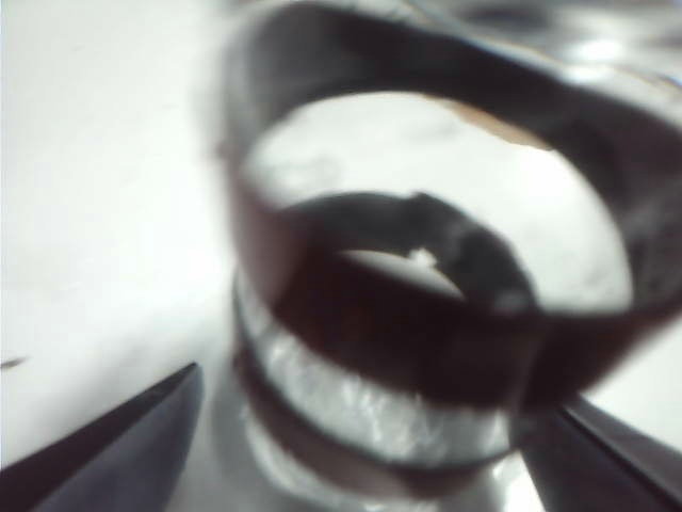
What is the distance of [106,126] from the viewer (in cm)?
18.6

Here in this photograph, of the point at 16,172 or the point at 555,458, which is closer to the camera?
the point at 555,458

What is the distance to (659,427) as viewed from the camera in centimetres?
15.3

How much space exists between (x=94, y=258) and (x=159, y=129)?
0.060 m

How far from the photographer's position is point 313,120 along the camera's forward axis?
0.210 metres

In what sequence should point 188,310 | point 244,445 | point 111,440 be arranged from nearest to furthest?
point 111,440 → point 244,445 → point 188,310

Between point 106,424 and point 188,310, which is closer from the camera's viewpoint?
point 106,424

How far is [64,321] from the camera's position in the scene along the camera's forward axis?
14.3 cm

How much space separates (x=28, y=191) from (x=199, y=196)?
0.187 feet

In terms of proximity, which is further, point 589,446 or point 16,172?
point 16,172

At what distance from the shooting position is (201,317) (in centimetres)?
14.8

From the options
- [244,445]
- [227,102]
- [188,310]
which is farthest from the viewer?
[227,102]

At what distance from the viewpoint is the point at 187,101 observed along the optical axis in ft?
0.649

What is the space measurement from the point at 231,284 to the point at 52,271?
55mm

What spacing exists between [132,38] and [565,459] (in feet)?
0.752

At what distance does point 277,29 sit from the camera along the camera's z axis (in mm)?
231

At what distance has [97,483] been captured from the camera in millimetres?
67

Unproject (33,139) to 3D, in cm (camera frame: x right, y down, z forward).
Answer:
(-11.7, -4.4, 17.9)

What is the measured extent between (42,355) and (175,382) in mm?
71

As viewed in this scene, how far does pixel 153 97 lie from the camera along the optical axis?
197 mm

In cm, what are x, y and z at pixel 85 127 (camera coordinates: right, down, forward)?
(-10.0, -4.9, 18.5)

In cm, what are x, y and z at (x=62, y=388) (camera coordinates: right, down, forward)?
(-7.9, 3.6, 13.3)

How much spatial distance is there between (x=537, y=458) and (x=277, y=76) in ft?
0.601
